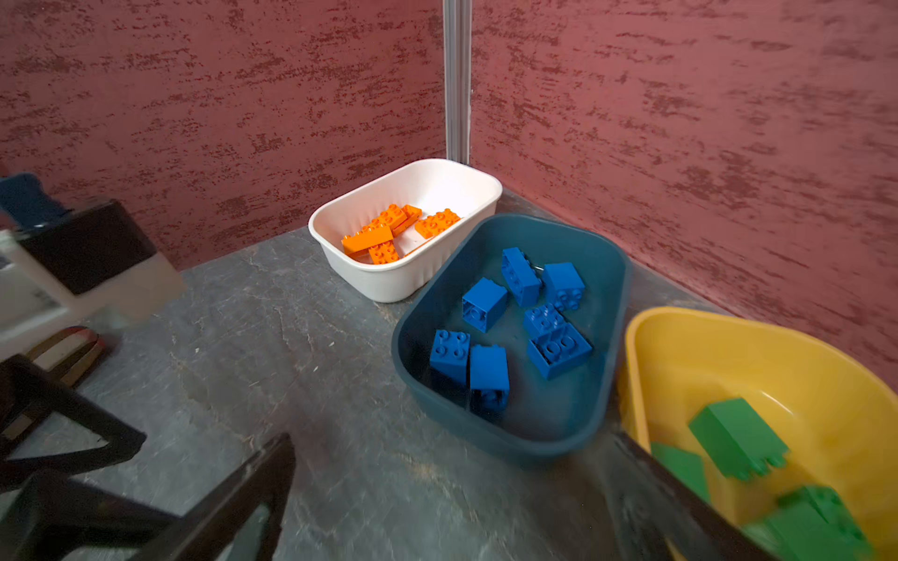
Question: To help a person at the camera spot the green brick at pixel (743,447), should I tell them it's left or right of the blue brick at pixel (484,302)?
Answer: right

Question: Which border of the image, left or right, is nearer to the yellow tub at pixel (699,357)?
Answer: right

Question: To wedge a folded napkin into the gap between the green brick at pixel (743,447) and the blue brick at pixel (484,302), which side of the blue brick at pixel (484,302) should it go against, from the camera's view: left or right?
Answer: right

